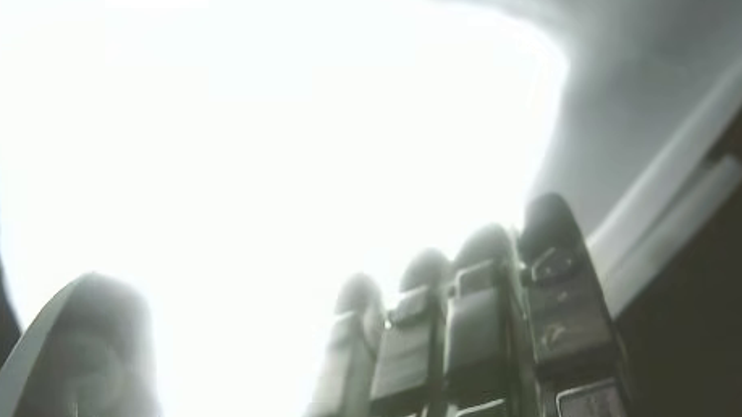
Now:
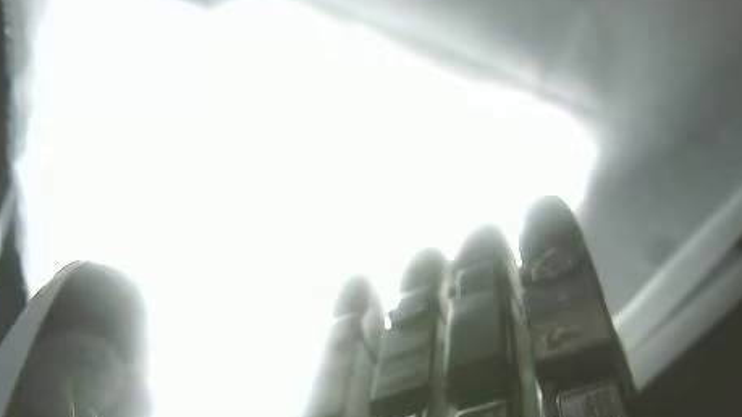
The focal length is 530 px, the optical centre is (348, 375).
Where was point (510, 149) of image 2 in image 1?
[478, 73]
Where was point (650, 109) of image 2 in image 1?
[616, 19]
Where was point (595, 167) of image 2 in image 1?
[565, 84]
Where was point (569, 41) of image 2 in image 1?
out of view
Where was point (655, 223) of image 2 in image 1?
[627, 138]
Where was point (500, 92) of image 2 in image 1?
[465, 14]
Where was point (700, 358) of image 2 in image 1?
[679, 272]
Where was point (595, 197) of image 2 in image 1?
[566, 117]
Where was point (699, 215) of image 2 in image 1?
[670, 126]
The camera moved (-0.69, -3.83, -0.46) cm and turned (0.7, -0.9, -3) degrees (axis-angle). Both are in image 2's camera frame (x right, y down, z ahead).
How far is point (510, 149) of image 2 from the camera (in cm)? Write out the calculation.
In image 1: (478, 73)
Lens distortion: small
Corrected for the turn = (478, 73) rotated by (-0.7, 0.9, 3) degrees = (501, 88)
Disparity in y = 88 - 149 = -61 px
Pixels from centre = 88 - 375 = -287 px
Depth = (focal length * move down - pixels from centre * move ahead) / disparity = (530 * (-3.83) - (-287) * (-0.46)) / (-61) = (-2029.9 - 132.02) / (-61) = -2161.92 / (-61) = 35.4 cm
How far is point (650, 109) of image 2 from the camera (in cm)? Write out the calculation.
In image 1: (616, 19)
Lens distortion: small
Corrected for the turn = (616, 19) rotated by (-0.7, 0.9, 3) degrees = (643, 40)
Disparity in y = 40 - 109 = -69 px
Pixels from centre = 40 - 375 = -335 px
Depth = (focal length * move down - pixels from centre * move ahead) / disparity = (530 * (-3.83) - (-335) * (-0.46)) / (-69) = (-2029.9 - 154.1) / (-69) = -2184 / (-69) = 31.7 cm
